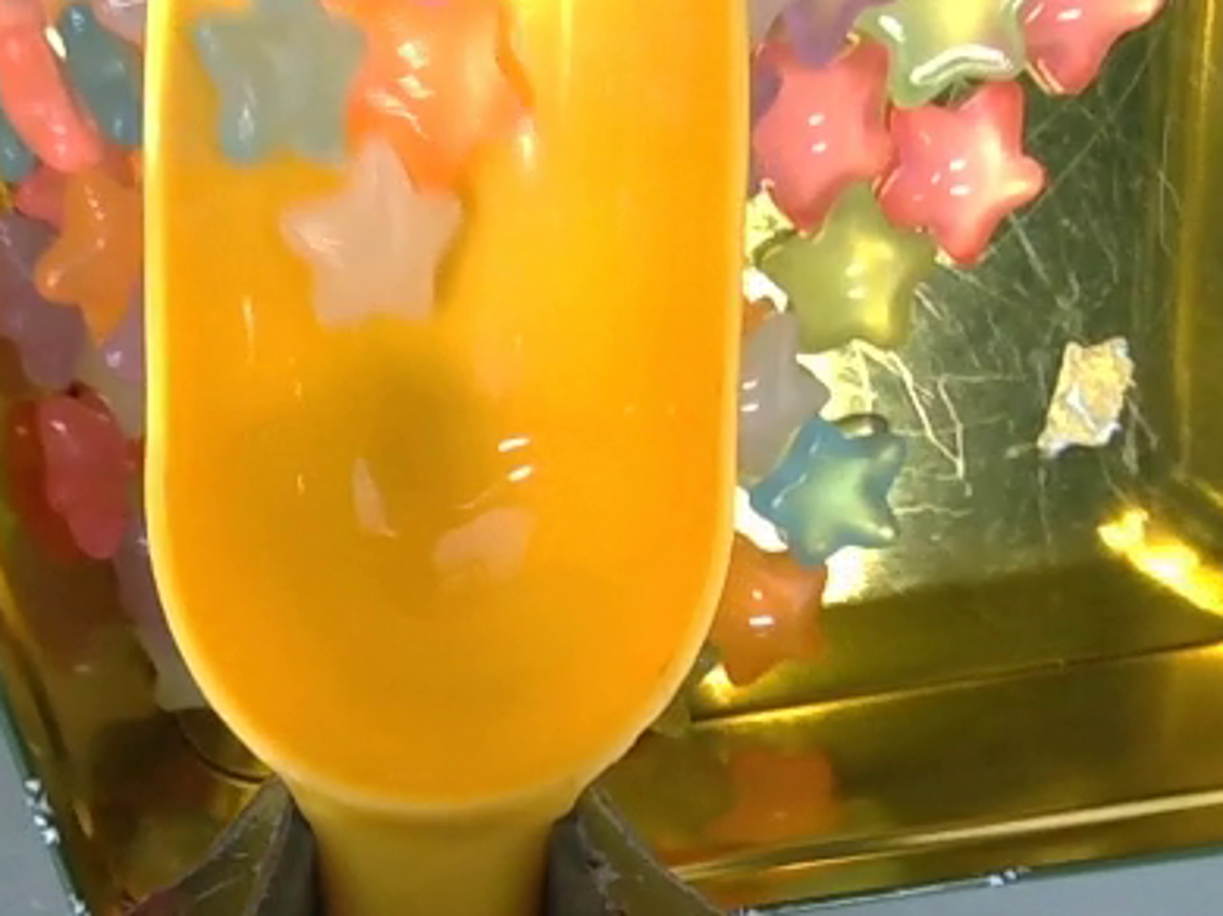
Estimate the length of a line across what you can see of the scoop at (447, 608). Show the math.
True span ≈ 5.1 cm
Edge pixels: (167, 608), (710, 608)
Span in pixels = 710 − 167 = 543 px
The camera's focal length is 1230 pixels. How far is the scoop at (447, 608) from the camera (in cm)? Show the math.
Distance from the camera = focal length × true span / span in pixels = 1230 × 5.1 / 543 = 11.6 cm
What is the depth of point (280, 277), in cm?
11.3
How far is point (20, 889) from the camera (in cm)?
21.2
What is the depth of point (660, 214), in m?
0.11
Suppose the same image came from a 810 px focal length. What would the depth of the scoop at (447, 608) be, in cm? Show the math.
Distance from the camera = focal length × true span / span in pixels = 810 × 5.1 / 543 = 7.6 cm
